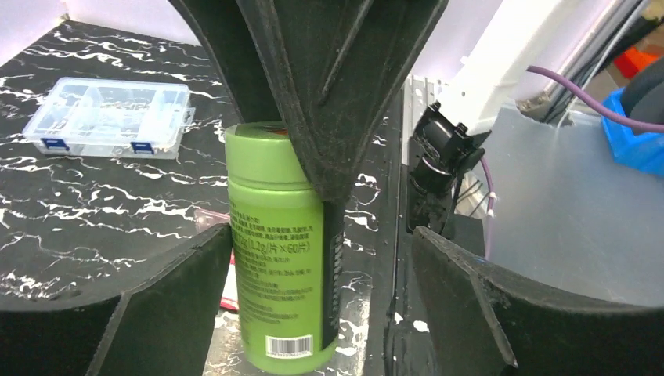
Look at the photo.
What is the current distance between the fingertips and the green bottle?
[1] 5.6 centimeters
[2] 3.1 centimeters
[2]
